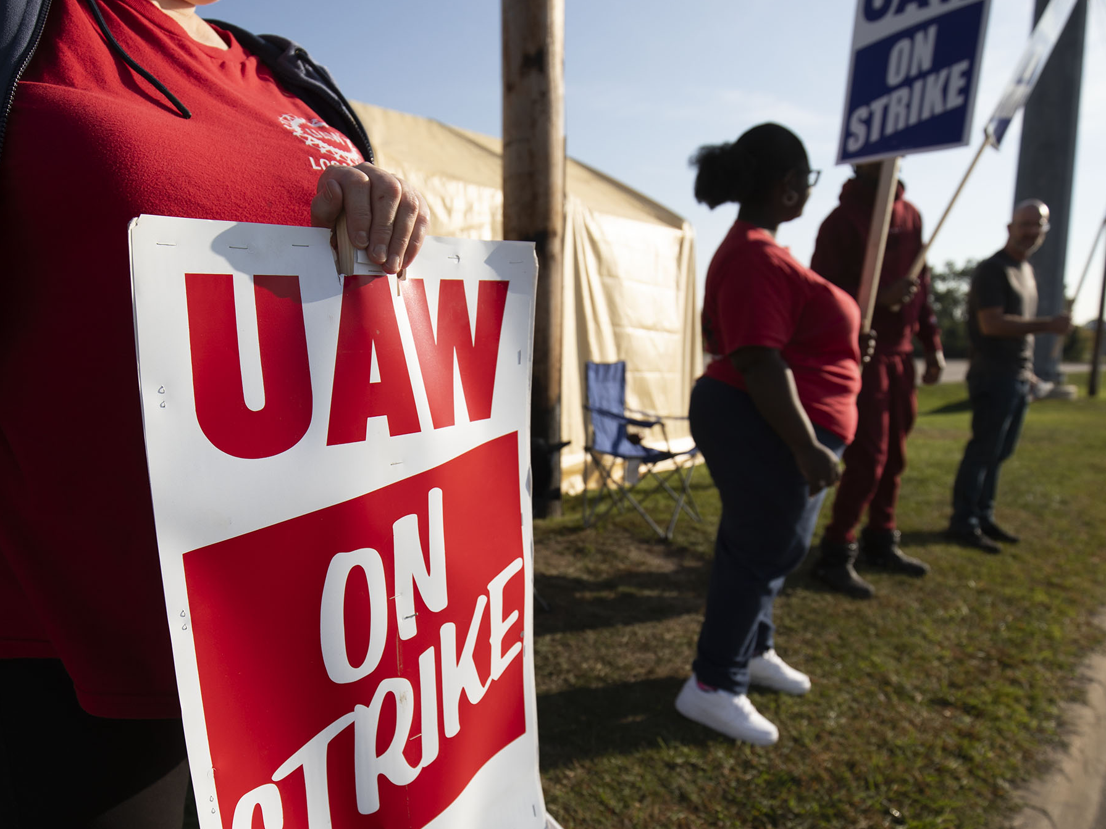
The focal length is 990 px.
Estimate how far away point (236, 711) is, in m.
0.991
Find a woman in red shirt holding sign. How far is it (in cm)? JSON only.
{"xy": [764, 418], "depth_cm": 236.8}
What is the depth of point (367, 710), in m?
1.103
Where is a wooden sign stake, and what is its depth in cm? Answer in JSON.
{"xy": [877, 240], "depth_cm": 282.3}
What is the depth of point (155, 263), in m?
0.885
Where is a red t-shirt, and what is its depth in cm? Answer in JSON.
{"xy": [76, 340], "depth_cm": 94.8}
